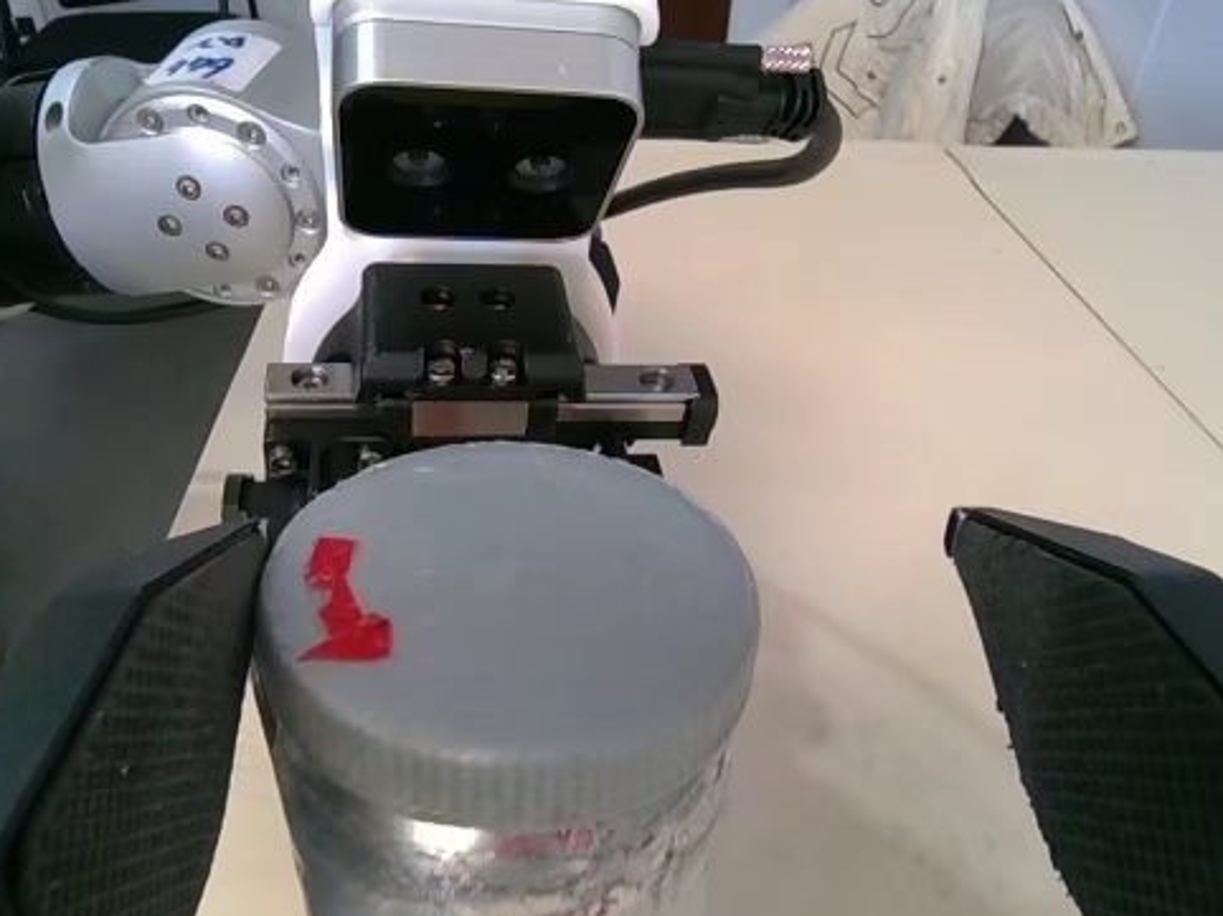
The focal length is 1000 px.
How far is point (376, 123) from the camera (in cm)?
13.2
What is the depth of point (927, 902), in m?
0.232
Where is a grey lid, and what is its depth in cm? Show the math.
Location: (569, 605)
Endpoints: (260, 635), (754, 635)
Size in pixels = 754 − 260 = 494 px
Actual size ≈ 4.3 cm
Depth = focal length × actual size / size in pixels = 1000 × 4.3 / 494 = 8.7 cm
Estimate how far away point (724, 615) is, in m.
0.087
